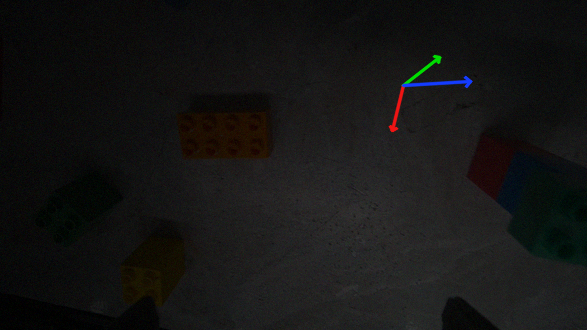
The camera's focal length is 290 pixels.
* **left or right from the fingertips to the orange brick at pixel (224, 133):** left
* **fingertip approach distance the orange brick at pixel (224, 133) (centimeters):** 12.2
